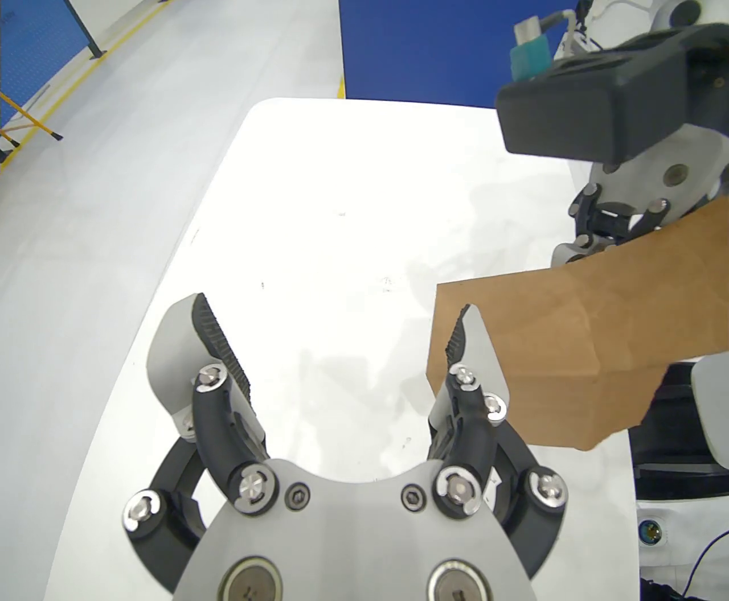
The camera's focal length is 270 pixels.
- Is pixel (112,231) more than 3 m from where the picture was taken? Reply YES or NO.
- NO
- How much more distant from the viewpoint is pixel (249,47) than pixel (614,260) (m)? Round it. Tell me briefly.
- It's 1.9 m deeper.
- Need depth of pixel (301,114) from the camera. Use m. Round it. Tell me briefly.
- 0.5 m.
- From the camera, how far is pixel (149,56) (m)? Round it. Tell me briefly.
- About 2.1 m from the camera.
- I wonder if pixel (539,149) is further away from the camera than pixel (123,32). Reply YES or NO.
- NO
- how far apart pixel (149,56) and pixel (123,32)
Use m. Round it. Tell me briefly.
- It's about 0.9 m.
